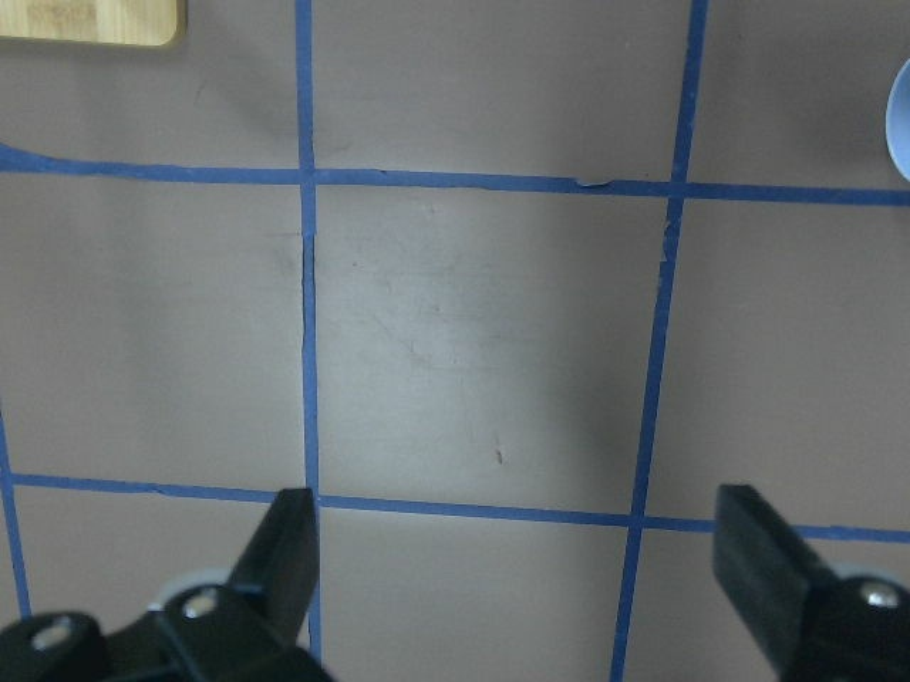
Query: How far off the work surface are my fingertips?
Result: 0.300 m
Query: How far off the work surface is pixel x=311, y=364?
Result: 0.000 m
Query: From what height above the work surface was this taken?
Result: 0.444 m
